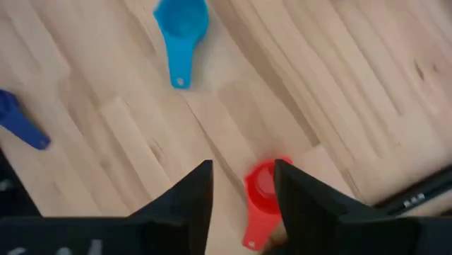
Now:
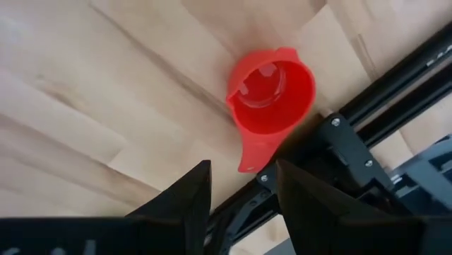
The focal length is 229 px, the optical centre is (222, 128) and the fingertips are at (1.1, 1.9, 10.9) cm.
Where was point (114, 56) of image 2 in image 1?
[192, 139]
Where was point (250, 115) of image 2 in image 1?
[258, 197]
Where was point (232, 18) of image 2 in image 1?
[261, 138]
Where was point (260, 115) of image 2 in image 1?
[265, 200]
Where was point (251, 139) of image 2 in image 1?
[254, 213]
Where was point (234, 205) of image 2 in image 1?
out of view
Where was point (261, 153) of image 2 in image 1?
[260, 230]
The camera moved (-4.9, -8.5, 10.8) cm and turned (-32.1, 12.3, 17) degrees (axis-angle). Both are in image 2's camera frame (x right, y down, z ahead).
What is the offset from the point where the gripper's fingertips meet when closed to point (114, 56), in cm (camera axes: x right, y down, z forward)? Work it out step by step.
Match in image 1: (192, 139)
Lens distortion: small
Without the rotation = (192, 139) rotated by (32.1, -12.3, -17) degrees = (115, 17)
Shift in y = 17 - 56 = -39 px
Pixels from centre = 17 - 128 = -111 px
Depth = (focal length · move down - pixels from centre · move ahead) / shift = (229 · (-8.5) - (-111) · 10.8) / (-39) = (-1946.5 - (-1198.8)) / (-39) = -747.7 / (-39) = 19.2 cm
Right of the camera = (x - centre x) · depth / focal length = (114 - 222) · 19.2 / 229 = -9.1 cm
Down from the camera = (y - centre y) · depth / focal length = (56 - 128) · 19.2 / 229 = -6.0 cm
Offset = (right, down, depth) - fingertips = (-9.1, -6.0, 19.2) - (1.1, 1.9, 10.9) = (-10.2, -7.9, 8.3) cm
Would the fingertips close on that exact spot? no
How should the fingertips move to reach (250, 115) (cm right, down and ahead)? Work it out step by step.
Match in image 1: (258, 197)
Lens distortion: small
Without the rotation = (258, 197) rotated by (32.1, -12.3, -17) degrees = (207, 60)
Shift in y = 60 - 115 = -55 px
Pixels from centre = 60 - 128 = -68 px
Depth = (focal length · move down - pixels from centre · move ahead) / shift = (229 · (-8.5) - (-68) · 10.8) / (-55) = (-1946.5 - (-734.4)) / (-55) = -1212.1 / (-55) = 22.0 cm
Right of the camera = (x - centre x) · depth / focal length = (250 - 222) · 22.0 / 229 = 2.7 cm
Down from the camera = (y - centre y) · depth / focal length = (115 - 128) · 22.0 / 229 = -1.2 cm
Offset = (right, down, depth) - fingertips = (2.7, -1.2, 22.0) - (1.1, 1.9, 10.9) = (1.6, -3.1, 11.1) cm
Would the fingertips close on that exact spot? no
